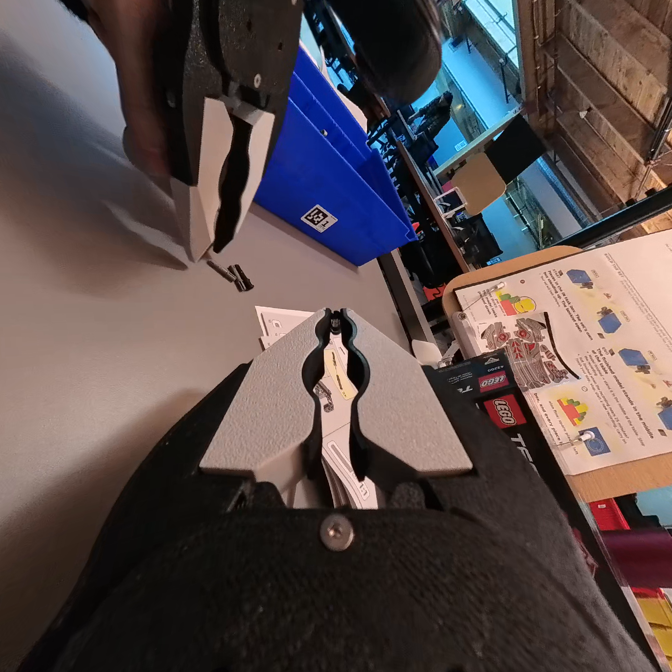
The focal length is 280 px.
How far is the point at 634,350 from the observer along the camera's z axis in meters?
0.382

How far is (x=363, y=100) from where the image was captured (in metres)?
3.076

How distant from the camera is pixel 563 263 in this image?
17.25 inches

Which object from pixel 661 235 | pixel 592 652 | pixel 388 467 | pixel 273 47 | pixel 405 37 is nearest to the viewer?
pixel 592 652

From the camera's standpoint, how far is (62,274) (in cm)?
14.5

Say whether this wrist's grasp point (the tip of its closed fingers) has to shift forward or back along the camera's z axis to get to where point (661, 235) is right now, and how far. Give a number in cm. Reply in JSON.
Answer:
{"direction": "forward", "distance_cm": 28.0}

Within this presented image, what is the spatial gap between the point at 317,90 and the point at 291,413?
48.8 centimetres

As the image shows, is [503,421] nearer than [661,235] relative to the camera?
Yes

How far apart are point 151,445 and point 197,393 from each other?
0.037 m

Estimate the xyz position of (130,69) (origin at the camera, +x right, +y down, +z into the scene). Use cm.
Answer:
(-9.1, -11.8, 12.5)

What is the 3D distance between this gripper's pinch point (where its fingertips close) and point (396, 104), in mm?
96

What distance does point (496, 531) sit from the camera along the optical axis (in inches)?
2.09

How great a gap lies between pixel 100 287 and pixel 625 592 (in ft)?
1.464

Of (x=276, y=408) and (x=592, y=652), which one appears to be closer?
(x=592, y=652)

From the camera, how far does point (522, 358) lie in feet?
1.323

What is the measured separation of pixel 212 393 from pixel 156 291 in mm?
134

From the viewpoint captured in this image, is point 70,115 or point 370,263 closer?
point 70,115

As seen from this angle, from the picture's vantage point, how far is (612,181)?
4.918 meters

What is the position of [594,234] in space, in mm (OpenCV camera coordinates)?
(631, -248, 688)

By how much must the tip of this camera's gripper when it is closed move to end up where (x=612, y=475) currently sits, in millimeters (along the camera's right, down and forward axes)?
(339, 185, 192)

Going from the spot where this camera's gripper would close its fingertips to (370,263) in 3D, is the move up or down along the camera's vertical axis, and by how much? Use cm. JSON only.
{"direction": "up", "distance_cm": 12.4}

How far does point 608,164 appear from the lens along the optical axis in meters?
4.905

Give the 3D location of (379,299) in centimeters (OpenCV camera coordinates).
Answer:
(7.6, -6.4, 49.1)

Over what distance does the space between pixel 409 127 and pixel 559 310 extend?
5.608 meters

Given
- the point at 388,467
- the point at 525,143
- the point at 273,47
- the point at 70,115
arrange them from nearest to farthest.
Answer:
the point at 388,467, the point at 273,47, the point at 70,115, the point at 525,143

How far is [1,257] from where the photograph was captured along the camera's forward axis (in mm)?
130

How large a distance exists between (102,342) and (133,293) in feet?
0.121
